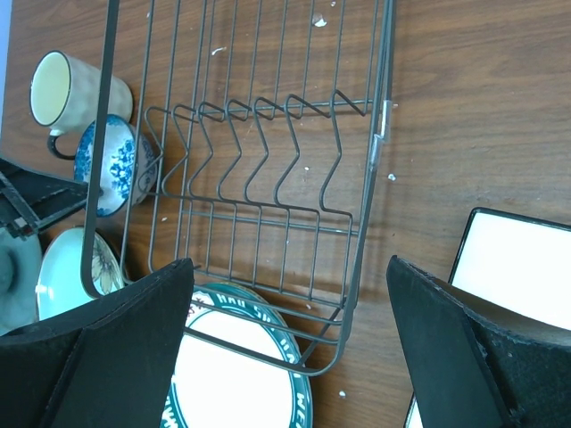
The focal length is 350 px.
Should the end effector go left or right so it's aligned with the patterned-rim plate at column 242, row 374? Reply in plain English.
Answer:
I'm going with left.
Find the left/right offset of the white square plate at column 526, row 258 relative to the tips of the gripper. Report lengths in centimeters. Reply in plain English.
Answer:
About 14.9 cm right, I think.
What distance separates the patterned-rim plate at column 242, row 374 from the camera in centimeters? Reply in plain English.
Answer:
Close to 34.3 cm.
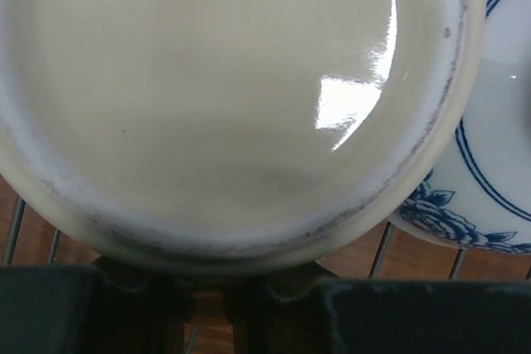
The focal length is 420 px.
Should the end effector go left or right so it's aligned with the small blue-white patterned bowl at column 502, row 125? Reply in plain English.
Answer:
I'm going with right.
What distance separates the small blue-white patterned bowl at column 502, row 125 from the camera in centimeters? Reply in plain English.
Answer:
Close to 10.1 cm.
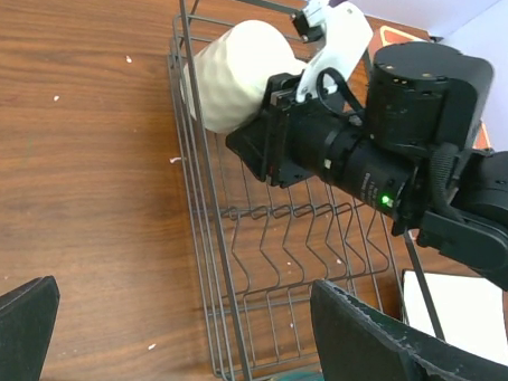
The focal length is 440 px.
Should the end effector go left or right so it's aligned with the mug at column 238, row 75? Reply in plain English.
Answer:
I'm going with right.
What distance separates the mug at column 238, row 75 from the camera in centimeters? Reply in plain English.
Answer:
Close to 38.9 cm.
